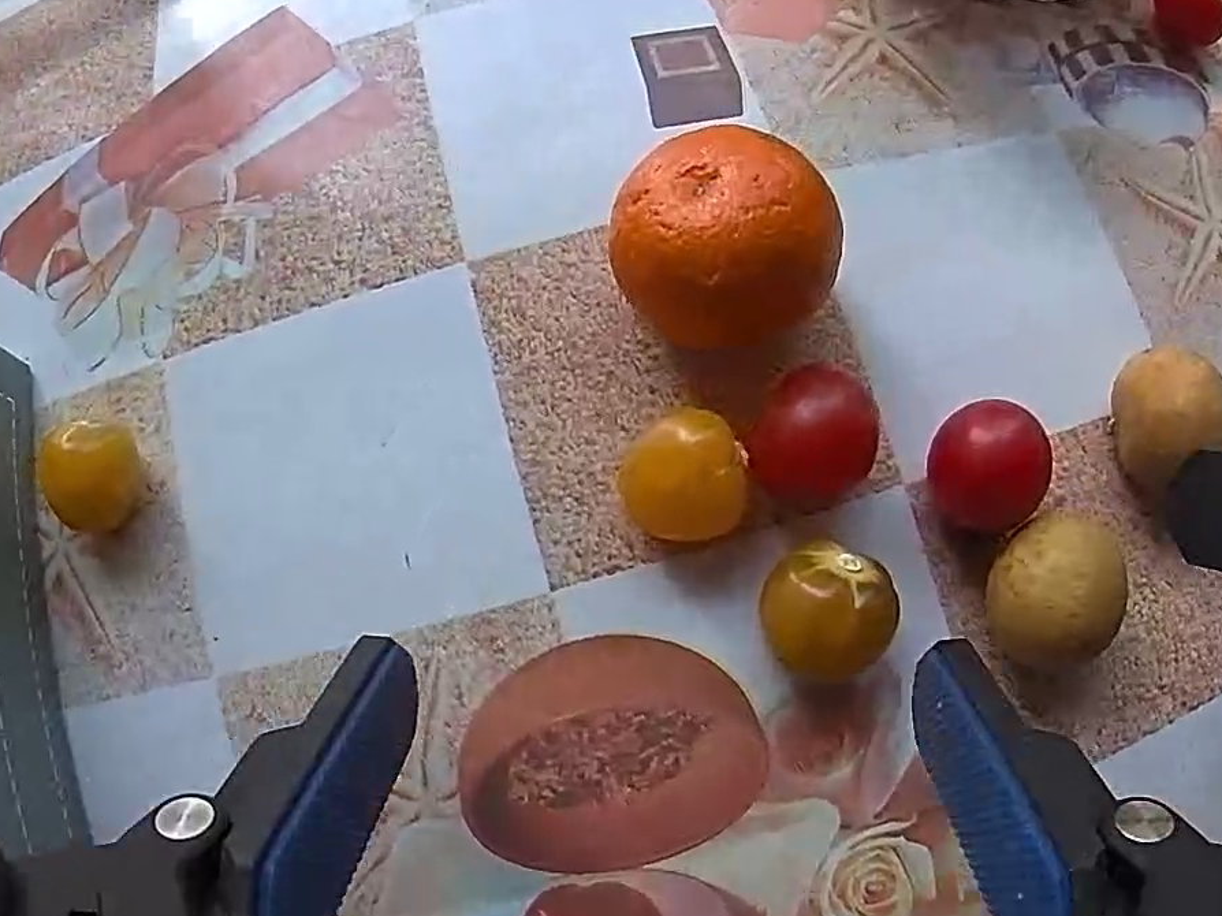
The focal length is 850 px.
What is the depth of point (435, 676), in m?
0.136
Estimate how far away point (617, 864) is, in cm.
13.0
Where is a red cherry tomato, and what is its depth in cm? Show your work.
Location: (990, 464)
Opposite edges: (989, 399), (989, 531)
Size in pixels = 531 - 399 = 132 px
Actual size ≈ 2.2 cm
Depth = focal length * actual size / size in pixels = 850 * 2.2 / 132 = 14.2 cm
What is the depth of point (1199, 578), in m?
0.146
